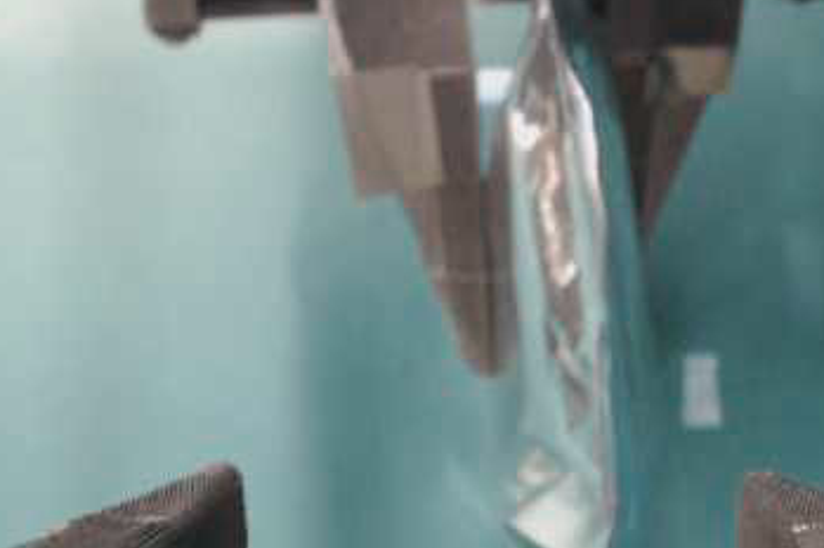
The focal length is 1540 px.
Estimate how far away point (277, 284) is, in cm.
38.8
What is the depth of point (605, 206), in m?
0.213
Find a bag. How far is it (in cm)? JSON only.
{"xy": [560, 294], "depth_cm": 22.0}
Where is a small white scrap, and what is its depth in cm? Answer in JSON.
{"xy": [700, 393], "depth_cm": 39.1}
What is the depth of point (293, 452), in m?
0.381
